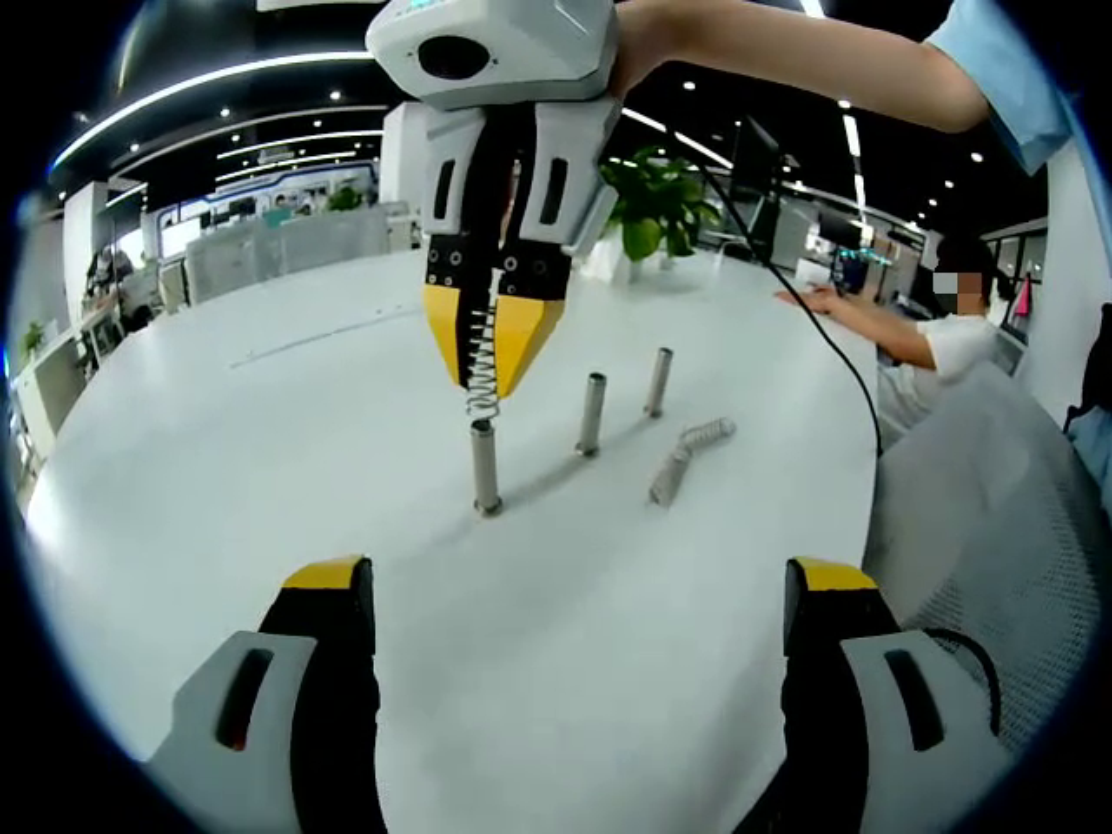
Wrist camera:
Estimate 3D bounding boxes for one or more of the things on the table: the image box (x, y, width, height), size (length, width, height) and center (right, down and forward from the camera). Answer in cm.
- metal post: [471, 419, 31, 97], [1.2, 0.8, 5.7], [-3.5, 3.0, 18.4] cm

